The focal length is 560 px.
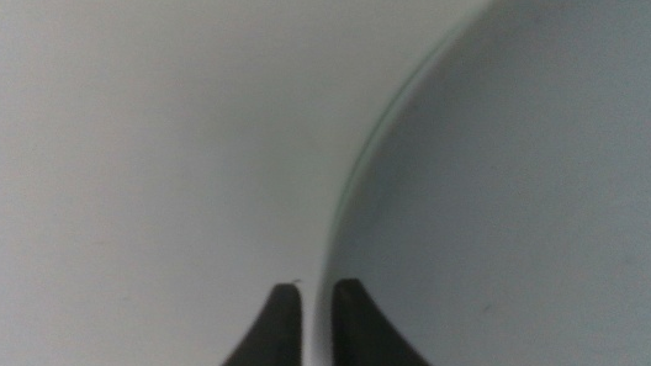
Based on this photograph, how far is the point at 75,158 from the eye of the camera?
0.510ft

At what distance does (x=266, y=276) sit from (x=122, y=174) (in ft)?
0.172

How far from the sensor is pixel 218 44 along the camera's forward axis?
0.155 meters

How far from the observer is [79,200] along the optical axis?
0.518 feet

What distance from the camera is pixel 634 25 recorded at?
0.160 meters

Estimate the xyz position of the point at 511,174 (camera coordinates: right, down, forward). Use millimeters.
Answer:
(53, -2, 164)

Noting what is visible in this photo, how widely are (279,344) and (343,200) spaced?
7.5 cm

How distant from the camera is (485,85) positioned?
0.517 feet

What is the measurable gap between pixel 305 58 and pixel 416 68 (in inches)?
1.23

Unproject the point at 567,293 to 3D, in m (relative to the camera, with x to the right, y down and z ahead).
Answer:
(0.074, 0.034, 0.175)

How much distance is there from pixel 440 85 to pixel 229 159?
63 millimetres

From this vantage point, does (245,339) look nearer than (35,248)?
Yes

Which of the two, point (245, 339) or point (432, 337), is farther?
point (432, 337)

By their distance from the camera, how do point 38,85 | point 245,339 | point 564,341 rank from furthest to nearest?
point 564,341
point 38,85
point 245,339

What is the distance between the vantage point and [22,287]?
0.527ft

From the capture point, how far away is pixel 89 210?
6.25 inches

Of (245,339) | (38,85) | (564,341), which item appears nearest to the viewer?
(245,339)

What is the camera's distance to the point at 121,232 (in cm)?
16.1

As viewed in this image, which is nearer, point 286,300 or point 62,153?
point 286,300

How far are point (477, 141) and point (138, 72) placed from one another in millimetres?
97

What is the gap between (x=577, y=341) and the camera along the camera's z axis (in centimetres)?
18.0

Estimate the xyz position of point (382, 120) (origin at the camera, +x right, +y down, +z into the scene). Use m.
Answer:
(0.016, -0.018, 0.157)
